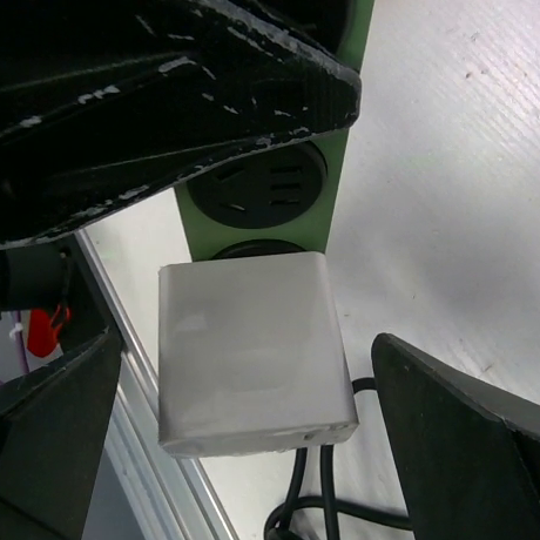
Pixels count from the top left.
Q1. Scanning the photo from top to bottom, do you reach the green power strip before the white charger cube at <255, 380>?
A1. Yes.

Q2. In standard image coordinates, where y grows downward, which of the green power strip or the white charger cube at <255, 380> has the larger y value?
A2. The white charger cube.

